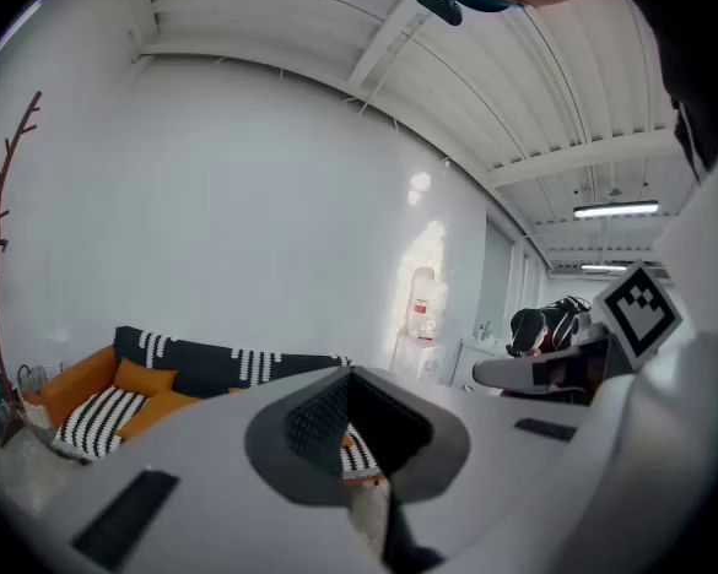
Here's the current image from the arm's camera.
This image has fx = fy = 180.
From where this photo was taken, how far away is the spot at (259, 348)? 38.0in
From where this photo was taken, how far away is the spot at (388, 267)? 53.5in
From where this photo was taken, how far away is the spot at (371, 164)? 48.5in
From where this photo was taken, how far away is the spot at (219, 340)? 33.5in
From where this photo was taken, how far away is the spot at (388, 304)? 54.4in
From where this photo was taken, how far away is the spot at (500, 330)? 112.6in
